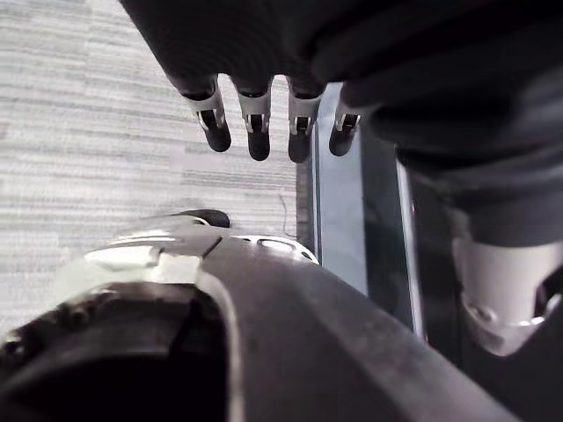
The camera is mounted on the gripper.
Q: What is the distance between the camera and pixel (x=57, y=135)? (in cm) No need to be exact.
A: roughly 50 centimetres
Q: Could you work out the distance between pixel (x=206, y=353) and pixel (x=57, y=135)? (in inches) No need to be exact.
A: roughly 25 inches
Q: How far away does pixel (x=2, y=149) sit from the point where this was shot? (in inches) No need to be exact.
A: roughly 19 inches
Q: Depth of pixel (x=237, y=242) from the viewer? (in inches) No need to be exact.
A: roughly 6 inches
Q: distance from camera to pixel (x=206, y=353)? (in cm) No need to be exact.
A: roughly 8 centimetres
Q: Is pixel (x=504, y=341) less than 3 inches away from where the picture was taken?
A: no
